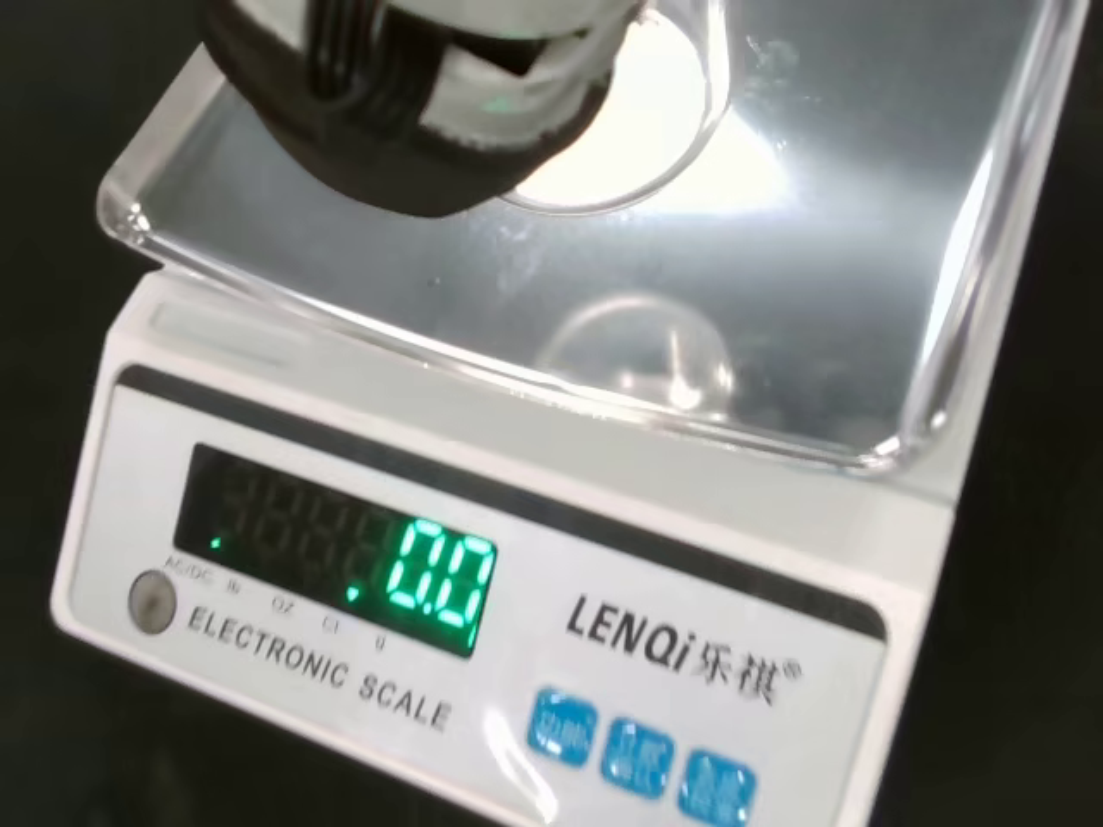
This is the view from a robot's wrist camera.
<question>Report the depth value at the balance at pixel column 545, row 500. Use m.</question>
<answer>0.213 m</answer>
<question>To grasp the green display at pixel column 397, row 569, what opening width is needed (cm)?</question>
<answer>2.4 cm</answer>
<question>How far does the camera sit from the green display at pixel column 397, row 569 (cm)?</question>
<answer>22.4 cm</answer>
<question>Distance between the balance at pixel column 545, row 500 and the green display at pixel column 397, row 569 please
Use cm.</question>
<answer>3.7 cm</answer>
